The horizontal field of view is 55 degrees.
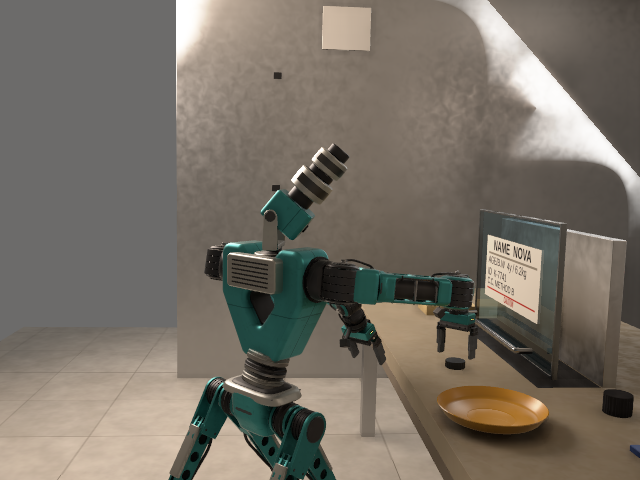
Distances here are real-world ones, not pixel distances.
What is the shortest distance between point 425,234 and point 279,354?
2.575 meters

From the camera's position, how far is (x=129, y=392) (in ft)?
12.158

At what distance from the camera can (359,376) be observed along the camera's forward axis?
406.1 cm

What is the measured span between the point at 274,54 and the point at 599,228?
241.7cm

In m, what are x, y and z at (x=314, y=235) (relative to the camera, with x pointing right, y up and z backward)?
(-0.036, 0.029, -3.938)

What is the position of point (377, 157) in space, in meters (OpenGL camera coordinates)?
(0.369, 0.529, -3.911)

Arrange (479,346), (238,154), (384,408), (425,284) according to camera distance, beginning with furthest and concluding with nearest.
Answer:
1. (238,154)
2. (384,408)
3. (479,346)
4. (425,284)

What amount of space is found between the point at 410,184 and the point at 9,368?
2944 mm

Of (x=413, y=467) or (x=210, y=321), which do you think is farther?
(x=210, y=321)

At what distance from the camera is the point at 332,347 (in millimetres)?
4027

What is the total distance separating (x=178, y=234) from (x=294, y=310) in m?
2.527

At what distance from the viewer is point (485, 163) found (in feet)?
13.004

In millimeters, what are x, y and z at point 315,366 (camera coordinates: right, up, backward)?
(-30, -837, -4033)

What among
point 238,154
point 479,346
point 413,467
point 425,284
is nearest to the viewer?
point 425,284

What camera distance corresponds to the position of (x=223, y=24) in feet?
12.327

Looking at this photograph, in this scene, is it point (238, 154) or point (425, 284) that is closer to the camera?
point (425, 284)

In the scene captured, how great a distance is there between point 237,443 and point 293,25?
8.120 ft

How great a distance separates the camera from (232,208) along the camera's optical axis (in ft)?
12.740

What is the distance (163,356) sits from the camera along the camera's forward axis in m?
4.440

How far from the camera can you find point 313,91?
12.594 feet

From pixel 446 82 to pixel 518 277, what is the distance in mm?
2179

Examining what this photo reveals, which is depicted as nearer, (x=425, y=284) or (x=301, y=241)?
(x=425, y=284)

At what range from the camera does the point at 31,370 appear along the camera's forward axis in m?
4.069
